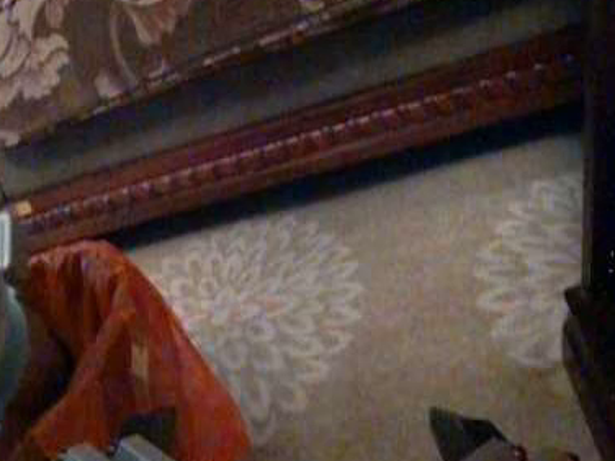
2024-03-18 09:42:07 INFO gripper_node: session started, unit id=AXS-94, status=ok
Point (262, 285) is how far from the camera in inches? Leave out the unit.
34.0
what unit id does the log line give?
AXS-94
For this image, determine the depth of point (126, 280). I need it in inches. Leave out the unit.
17.1
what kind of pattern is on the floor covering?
it has big pale flower-like bursts made of petal shapes on a beige background.
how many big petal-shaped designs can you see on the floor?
two
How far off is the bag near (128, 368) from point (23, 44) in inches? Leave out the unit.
21.3
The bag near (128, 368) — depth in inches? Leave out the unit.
15.5
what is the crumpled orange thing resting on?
it's resting on the beige carpet.
